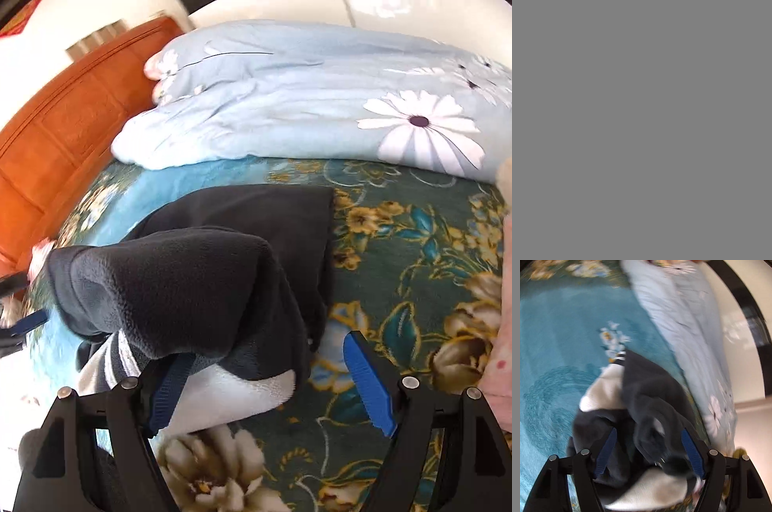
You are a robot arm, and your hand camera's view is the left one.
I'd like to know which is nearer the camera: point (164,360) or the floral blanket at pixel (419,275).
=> Point (164,360)
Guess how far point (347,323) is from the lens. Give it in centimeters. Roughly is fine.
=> 20 centimeters
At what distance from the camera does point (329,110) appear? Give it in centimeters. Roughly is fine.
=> 34 centimeters
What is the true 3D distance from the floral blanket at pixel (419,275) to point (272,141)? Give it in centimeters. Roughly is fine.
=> 30 centimeters
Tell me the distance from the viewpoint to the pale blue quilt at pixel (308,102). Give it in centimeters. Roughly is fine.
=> 38 centimeters
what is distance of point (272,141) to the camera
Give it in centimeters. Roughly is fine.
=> 37 centimeters
